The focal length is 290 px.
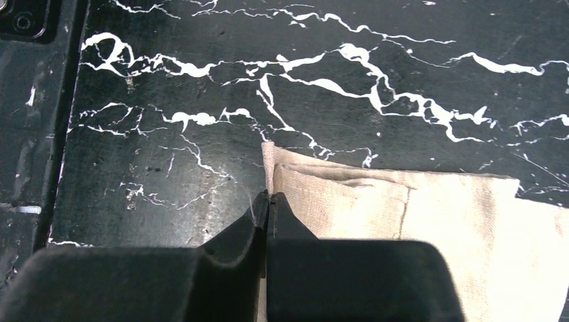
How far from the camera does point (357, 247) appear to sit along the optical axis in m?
0.033

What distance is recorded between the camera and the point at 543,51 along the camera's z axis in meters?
0.198

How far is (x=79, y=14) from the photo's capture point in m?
0.200

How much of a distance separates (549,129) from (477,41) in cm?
7.8

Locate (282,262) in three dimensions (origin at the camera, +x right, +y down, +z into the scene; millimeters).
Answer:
(0, 11, 32)

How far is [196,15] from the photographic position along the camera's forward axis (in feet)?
0.650

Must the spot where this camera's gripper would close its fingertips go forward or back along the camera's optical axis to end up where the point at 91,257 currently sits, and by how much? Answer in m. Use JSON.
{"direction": "back", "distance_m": 0.117}

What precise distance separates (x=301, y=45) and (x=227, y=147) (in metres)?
0.085

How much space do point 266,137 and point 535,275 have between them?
0.195 m

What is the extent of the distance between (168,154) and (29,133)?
0.316ft

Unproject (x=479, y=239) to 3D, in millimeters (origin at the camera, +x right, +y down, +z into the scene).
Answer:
(125, 49, 186)

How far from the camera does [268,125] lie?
0.640 ft

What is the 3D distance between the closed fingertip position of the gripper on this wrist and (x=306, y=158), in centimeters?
5.4

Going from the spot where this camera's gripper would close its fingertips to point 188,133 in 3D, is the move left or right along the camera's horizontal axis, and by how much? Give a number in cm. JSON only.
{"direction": "left", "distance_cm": 5.6}

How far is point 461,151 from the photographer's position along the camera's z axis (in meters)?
0.195

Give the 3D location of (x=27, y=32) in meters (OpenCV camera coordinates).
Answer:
(-0.177, -0.090, 0.198)

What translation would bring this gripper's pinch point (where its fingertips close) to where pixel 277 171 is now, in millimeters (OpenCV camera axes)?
(3, -13, 38)

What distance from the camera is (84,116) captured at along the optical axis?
0.195 meters

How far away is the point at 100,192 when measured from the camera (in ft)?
0.632

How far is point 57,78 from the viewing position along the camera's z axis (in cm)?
19.8

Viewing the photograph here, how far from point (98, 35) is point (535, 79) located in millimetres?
301

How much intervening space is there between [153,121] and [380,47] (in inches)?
6.36
